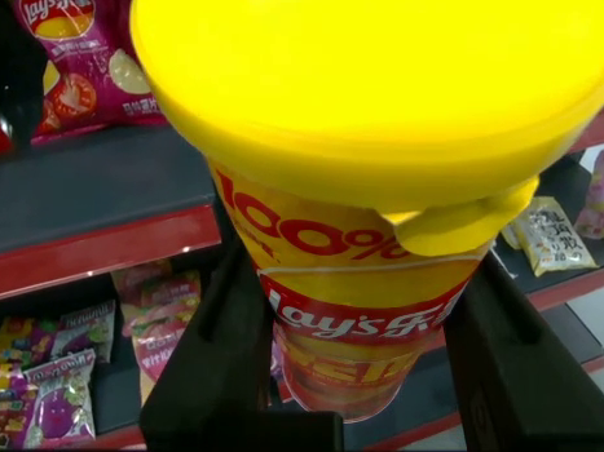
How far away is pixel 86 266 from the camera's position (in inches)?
15.27

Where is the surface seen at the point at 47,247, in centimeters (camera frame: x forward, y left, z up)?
(37.5, 22.1, -1.9)

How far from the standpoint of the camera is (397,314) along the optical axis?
0.248 feet

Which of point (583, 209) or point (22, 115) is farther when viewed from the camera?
point (583, 209)

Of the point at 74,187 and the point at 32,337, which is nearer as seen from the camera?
the point at 74,187

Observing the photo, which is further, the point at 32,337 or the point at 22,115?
the point at 32,337

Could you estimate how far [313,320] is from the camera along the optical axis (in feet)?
0.266

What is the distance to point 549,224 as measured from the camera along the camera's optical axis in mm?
870

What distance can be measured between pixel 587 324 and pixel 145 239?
1.413 m

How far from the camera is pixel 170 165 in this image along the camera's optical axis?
17.46 inches

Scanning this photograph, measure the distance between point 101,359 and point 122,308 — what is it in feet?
0.350

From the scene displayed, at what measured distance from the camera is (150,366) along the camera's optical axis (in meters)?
0.713

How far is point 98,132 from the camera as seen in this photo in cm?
51.4

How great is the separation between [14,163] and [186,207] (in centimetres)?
23.6

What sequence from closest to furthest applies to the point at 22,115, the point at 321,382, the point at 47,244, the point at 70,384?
1. the point at 321,382
2. the point at 47,244
3. the point at 22,115
4. the point at 70,384

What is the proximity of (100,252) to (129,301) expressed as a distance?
482 millimetres

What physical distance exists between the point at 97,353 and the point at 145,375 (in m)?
0.109

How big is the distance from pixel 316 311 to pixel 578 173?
110.1 cm

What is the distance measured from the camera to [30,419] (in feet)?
2.241

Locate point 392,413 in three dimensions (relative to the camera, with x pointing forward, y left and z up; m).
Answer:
(1.042, -0.230, -0.476)

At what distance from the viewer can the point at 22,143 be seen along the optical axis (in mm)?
511

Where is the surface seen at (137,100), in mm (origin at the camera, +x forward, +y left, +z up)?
(491, 187, 144)

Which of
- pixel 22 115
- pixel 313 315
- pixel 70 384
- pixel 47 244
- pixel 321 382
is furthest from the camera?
pixel 70 384
